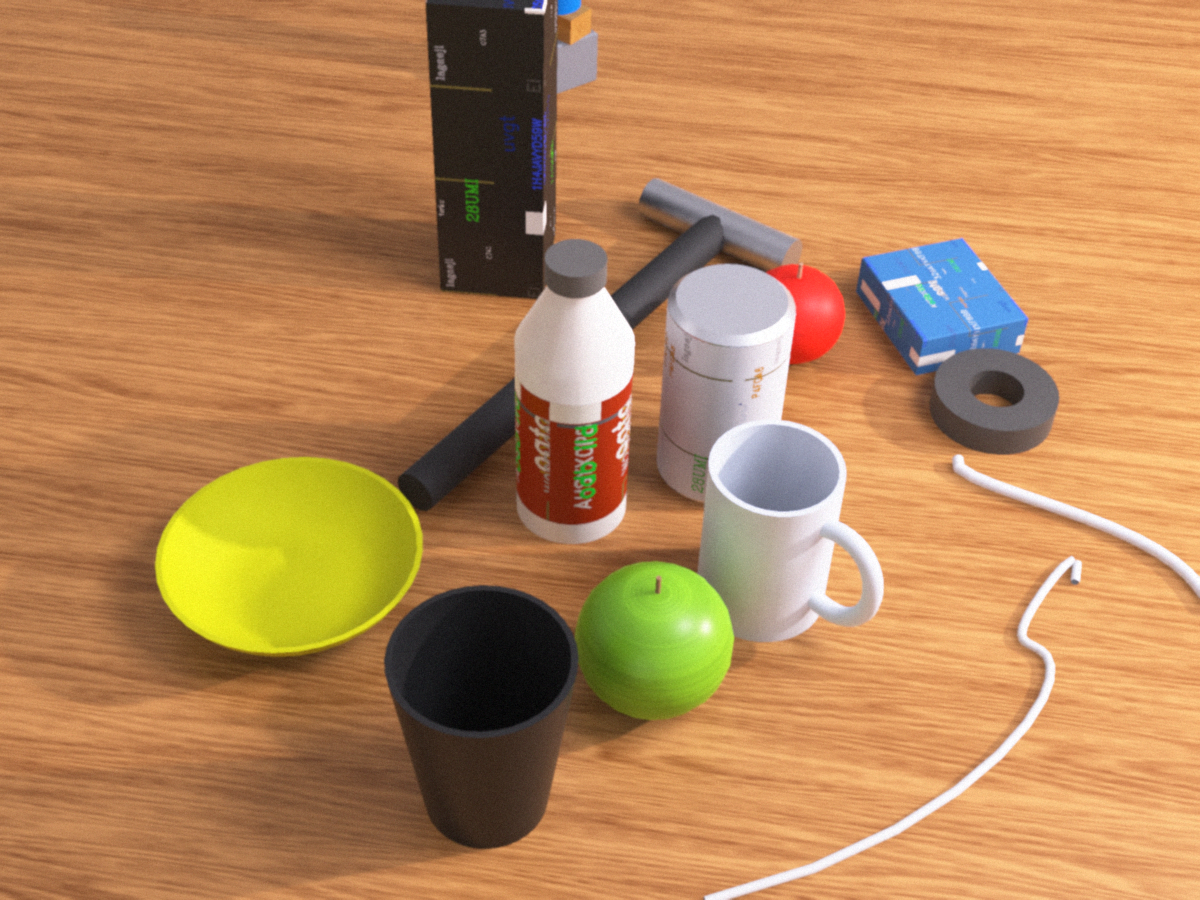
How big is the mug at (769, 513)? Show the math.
Actual size: about 11.0 cm
Opposite edges: (740, 426), (808, 627)
Size in the image = sqrt((808 - 740)^2 + (627 - 426)^2) = 212 px
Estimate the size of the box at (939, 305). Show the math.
Actual size: about 7.9 cm
Opposite edges: (876, 319), (1004, 291)
Size in the image = sqrt((1004 - 876)^2 + (319 - 291)^2) = 131 px
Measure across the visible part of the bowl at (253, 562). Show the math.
Actual size: about 13.3 cm
Opposite edges: (157, 579), (421, 535)
Size in the image = sqrt((421 - 157)^2 + (579 - 535)^2) = 268 px
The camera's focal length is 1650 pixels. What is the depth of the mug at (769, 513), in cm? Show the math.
Depth = focal length * actual size / size in the image = 1650 * 11.0 / 212 = 85.6 cm
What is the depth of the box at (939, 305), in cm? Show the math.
Depth = focal length * actual size / size in the image = 1650 * 7.9 / 131 = 99.5 cm
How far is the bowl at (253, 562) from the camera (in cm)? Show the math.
Depth = focal length * actual size / size in the image = 1650 * 13.3 / 268 = 81.9 cm
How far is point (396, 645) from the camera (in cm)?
70.6
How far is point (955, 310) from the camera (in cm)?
99.3
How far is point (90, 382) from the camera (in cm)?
96.9
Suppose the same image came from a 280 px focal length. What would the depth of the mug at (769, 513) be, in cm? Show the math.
Depth = focal length * actual size / size in the image = 280 * 11.0 / 212 = 14.5 cm
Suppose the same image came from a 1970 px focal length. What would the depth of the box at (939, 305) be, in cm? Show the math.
Depth = focal length * actual size / size in the image = 1970 * 7.9 / 131 = 118.8 cm
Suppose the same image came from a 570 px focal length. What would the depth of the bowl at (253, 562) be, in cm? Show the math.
Depth = focal length * actual size / size in the image = 570 * 13.3 / 268 = 28.3 cm
